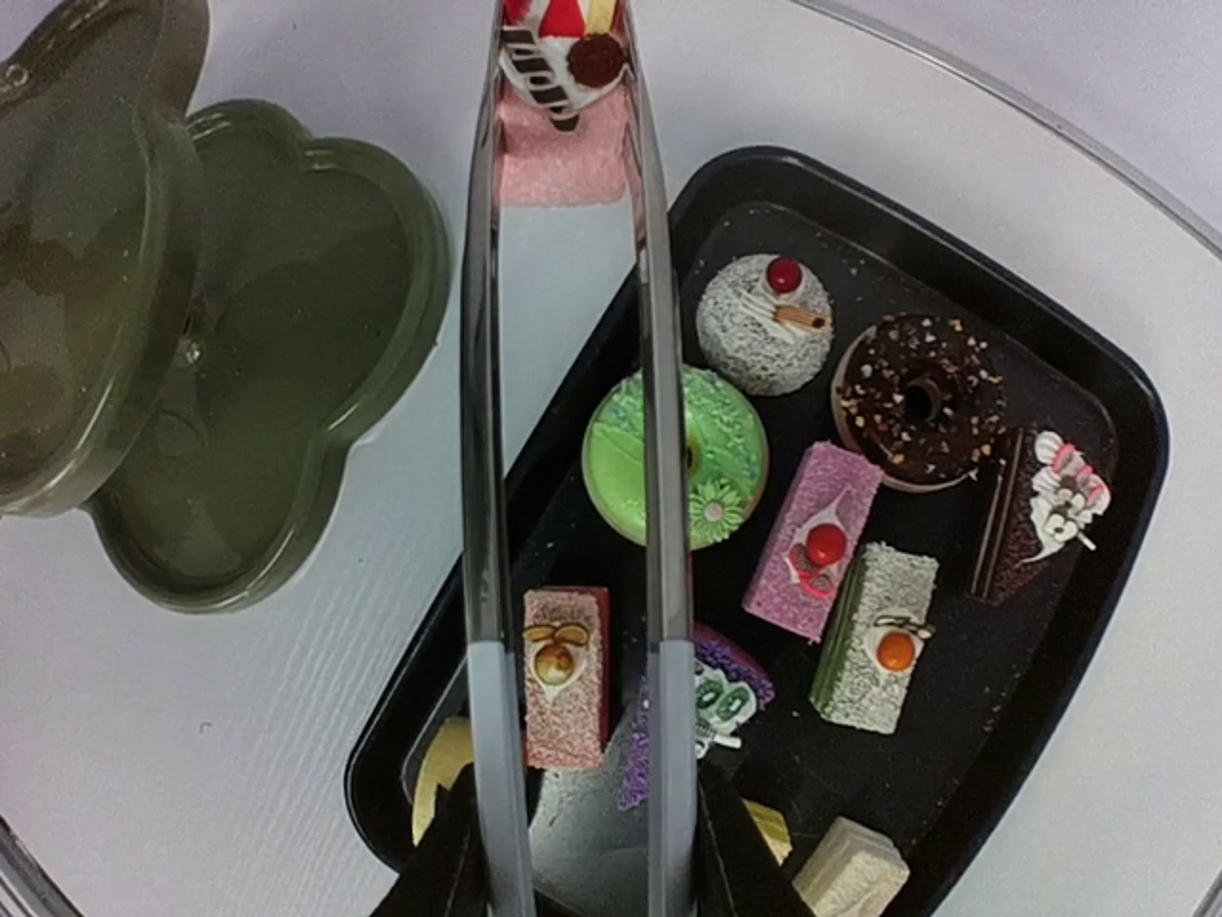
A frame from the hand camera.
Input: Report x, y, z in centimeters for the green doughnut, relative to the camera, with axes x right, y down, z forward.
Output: (4.5, -0.5, 22.5)
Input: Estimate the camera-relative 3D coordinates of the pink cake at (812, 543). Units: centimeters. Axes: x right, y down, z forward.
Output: (7.0, 2.7, 20.6)
